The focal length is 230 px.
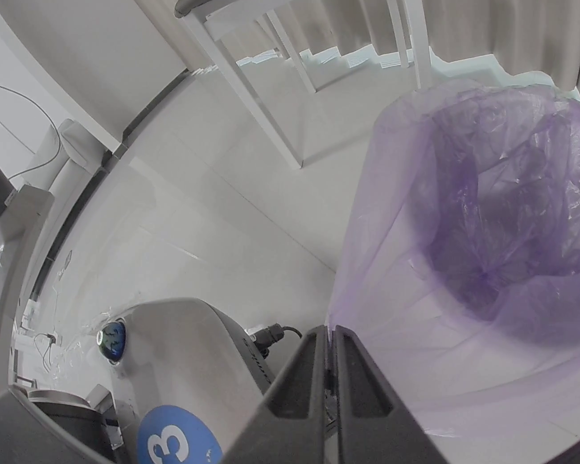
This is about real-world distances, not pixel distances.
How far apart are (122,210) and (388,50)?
1523 mm

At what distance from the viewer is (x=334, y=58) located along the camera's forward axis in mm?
830

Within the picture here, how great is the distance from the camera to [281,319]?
422 mm

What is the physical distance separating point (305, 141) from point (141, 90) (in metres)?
2.887

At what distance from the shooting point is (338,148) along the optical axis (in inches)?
21.52

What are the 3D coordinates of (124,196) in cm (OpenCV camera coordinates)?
(-106.2, -20.2, 131.7)

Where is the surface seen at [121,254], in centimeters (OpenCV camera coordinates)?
(-76.9, 11.4, 94.6)

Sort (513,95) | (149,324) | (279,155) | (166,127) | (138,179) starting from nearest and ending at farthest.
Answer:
(513,95) → (149,324) → (279,155) → (138,179) → (166,127)

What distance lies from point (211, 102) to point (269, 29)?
0.553 meters

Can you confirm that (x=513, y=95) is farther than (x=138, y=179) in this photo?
No

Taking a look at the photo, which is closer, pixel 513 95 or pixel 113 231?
pixel 513 95

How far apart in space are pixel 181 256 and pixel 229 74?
1.696 feet

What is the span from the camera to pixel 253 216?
585mm

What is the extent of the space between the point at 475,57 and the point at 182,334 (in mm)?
924

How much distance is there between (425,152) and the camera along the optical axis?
15.6 centimetres

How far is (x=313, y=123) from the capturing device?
0.654 metres

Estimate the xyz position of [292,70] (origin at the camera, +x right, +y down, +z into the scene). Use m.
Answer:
(-0.009, -0.772, 0.959)

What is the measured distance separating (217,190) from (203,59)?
2110mm

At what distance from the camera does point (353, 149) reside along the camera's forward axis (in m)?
0.519

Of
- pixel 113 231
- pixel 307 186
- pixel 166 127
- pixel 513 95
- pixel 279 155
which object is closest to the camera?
pixel 513 95

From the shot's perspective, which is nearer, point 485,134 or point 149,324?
point 485,134

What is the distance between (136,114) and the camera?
242.2cm

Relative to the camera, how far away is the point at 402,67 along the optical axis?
582mm
